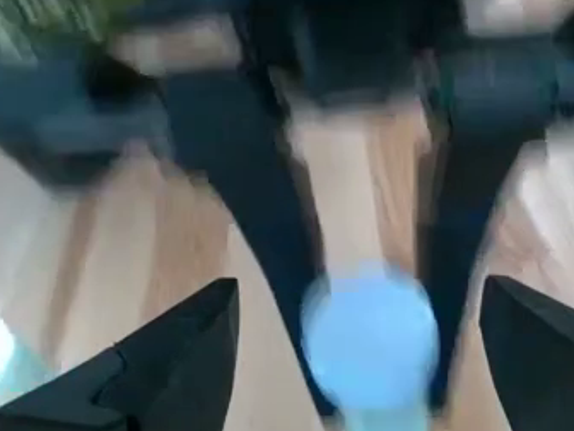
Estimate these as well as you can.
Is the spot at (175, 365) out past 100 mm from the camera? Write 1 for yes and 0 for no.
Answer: 0
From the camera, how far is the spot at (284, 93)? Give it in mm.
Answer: 132 mm.
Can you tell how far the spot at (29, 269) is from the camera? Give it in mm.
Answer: 345 mm.
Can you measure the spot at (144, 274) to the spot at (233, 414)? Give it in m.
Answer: 0.104 m.
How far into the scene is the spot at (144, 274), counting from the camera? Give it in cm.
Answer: 32.2 cm.
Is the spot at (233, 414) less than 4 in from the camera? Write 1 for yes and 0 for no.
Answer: 0
